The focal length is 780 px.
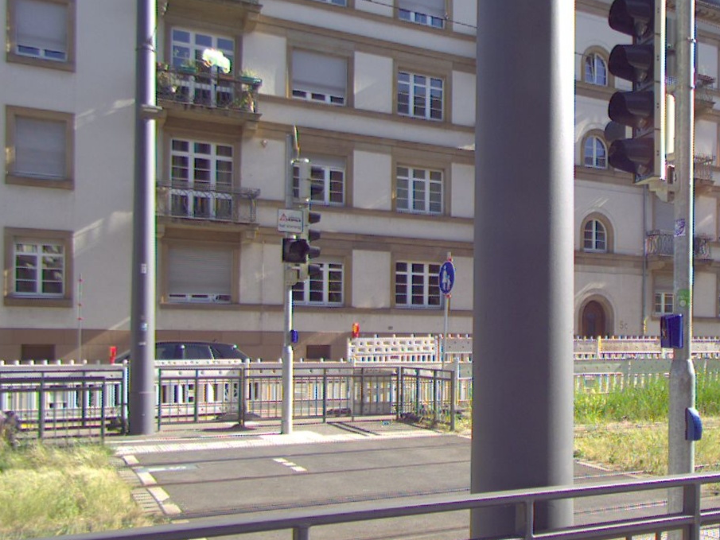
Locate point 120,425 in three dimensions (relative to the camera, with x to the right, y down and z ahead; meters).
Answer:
(-3.62, 2.31, 12.68)

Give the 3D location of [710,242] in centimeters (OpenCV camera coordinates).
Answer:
(1507, -123, 3213)

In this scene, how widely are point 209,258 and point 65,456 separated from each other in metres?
15.5

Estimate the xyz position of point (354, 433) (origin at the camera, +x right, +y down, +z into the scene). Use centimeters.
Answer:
(-7, 231, 1150)

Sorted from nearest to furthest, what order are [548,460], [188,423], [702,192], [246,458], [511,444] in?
[548,460] → [246,458] → [511,444] → [188,423] → [702,192]

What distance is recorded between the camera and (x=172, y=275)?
80.6 ft

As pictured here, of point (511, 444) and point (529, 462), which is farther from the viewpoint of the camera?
point (511, 444)

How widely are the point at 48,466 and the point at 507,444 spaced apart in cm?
542

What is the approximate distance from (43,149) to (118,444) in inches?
591

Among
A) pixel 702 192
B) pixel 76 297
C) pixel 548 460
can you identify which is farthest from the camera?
pixel 702 192

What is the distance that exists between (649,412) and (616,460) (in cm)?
561

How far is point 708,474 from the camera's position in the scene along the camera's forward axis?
25.8ft

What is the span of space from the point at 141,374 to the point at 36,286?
16797mm

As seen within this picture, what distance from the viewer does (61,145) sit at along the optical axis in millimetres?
23651

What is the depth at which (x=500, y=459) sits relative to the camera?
8.99 metres

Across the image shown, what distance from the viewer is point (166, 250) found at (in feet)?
80.6

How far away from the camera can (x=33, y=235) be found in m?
23.4

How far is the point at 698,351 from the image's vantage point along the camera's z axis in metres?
17.3

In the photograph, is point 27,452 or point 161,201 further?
point 161,201

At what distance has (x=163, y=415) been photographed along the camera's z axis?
599 inches

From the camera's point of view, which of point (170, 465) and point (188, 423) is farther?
point (188, 423)

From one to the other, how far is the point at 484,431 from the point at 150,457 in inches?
186

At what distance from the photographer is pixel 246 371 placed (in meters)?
15.6
